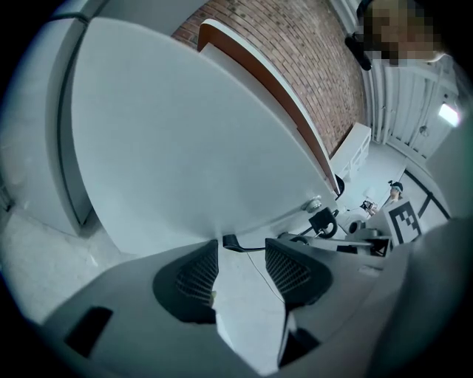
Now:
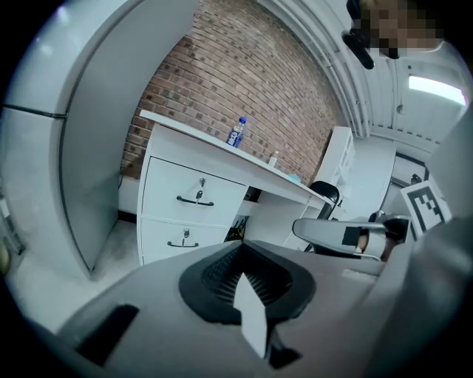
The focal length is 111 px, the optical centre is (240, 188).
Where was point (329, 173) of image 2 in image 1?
[339, 166]
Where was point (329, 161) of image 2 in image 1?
[342, 154]
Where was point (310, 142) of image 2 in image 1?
[330, 129]
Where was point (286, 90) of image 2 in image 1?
[320, 70]
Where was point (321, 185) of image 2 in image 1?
hidden
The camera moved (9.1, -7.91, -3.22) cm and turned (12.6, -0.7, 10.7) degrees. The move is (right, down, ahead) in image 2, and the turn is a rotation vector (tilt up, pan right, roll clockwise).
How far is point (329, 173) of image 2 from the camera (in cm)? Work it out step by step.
In image 1: (339, 166)
Lens distortion: too large to triangulate
Estimated depth: about 132.0 cm
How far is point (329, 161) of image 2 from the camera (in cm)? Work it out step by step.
In image 1: (342, 154)
Lens distortion: too large to triangulate
Estimated depth: about 134.8 cm
